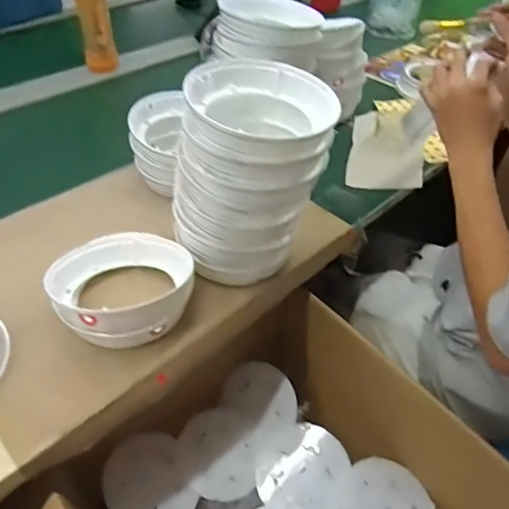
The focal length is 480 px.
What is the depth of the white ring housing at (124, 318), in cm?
55.4
